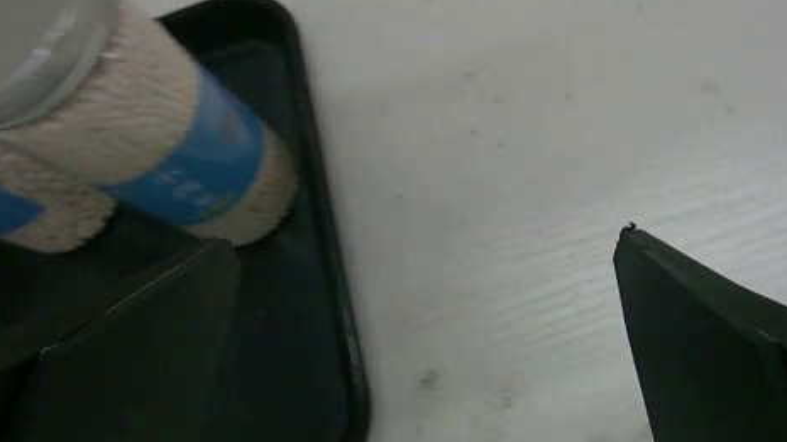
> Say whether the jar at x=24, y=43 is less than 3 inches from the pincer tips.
no
